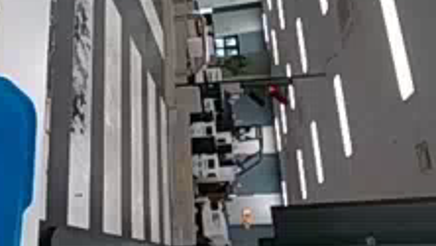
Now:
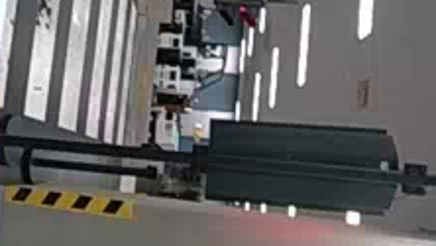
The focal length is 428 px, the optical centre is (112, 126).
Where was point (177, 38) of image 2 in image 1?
[210, 126]
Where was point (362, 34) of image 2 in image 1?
[405, 94]
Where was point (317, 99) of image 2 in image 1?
[371, 169]
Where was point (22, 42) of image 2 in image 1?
[59, 150]
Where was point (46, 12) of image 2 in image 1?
[79, 119]
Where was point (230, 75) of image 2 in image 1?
[269, 155]
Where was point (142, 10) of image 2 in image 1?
[171, 104]
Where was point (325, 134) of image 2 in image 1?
[408, 208]
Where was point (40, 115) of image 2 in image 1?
[83, 222]
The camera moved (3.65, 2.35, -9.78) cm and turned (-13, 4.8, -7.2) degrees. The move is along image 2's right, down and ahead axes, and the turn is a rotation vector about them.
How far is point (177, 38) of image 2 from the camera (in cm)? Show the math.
Same point in image 1: (210, 126)
Lens distortion: small
With the camera's turn undone = (210, 126) rotated by (13, -4.8, 7.2) degrees = (180, 38)
Parallax in x = 180 − 177 = 3 px, too small to triangulate
Depth by eye ≈ 988.1 cm
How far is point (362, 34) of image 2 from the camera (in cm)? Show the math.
Same point in image 1: (405, 94)
Lens distortion: small
With the camera's turn undone = (405, 94) rotated by (13, -4.8, 7.2) degrees = (371, 32)
Parallax in x = 371 − 362 = 9 px, too small to triangulate
Depth by eye ≈ 433.3 cm
